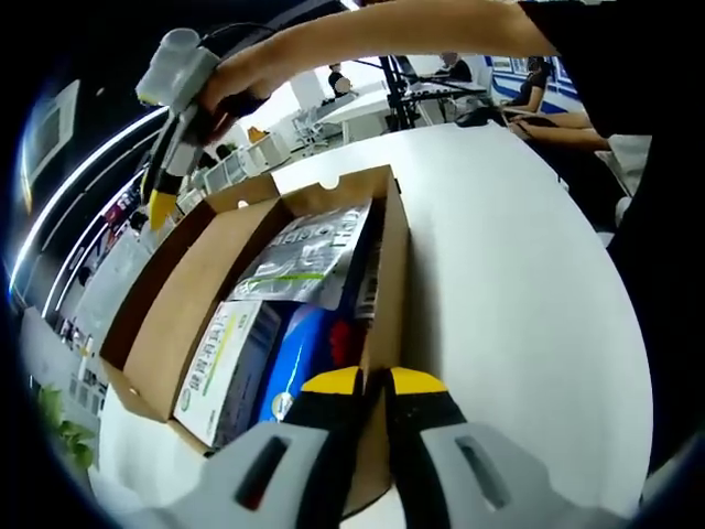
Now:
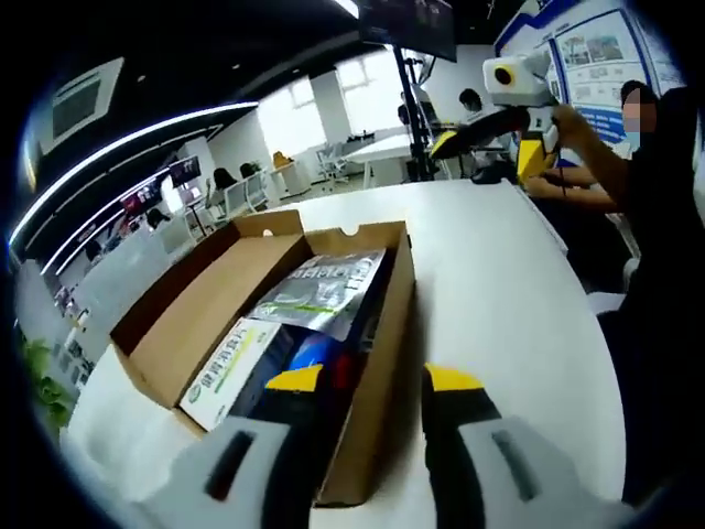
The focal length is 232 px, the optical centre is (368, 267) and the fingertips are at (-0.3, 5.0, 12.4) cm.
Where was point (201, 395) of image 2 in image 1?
[191, 400]
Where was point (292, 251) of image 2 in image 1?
[269, 217]
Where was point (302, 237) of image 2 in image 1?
[279, 200]
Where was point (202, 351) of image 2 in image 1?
[186, 349]
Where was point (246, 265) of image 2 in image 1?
[222, 242]
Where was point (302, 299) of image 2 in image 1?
[284, 267]
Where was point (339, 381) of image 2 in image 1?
[337, 357]
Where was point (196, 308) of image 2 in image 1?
[178, 301]
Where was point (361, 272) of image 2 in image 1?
[348, 226]
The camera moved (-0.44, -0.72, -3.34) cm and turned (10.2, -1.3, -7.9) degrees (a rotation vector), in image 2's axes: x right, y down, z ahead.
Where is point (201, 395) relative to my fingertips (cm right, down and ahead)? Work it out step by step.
Match in image 1: (191, 400)
Lens distortion: too large to triangulate
Depth by eye ≈ 13.0 cm
Right of the camera ≈ -13.7 cm
Down from the camera ≈ 10.4 cm
Offset = (right, down, depth) - fingertips = (-13.7, 10.4, 13.0) - (-0.3, 5.0, 12.4) = (-13.4, 5.4, 0.6) cm
Between the fingers? no
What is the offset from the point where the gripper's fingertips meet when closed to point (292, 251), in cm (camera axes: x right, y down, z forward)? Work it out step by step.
Match in image 1: (269, 217)
Lens distortion: too large to triangulate
Depth by eye ≈ 30.7 cm
Right of the camera ≈ -10.5 cm
Down from the camera ≈ -2.2 cm
Offset = (right, down, depth) - fingertips = (-10.5, -2.2, 30.7) - (-0.3, 5.0, 12.4) = (-10.2, -7.2, 18.3) cm
Between the fingers? no
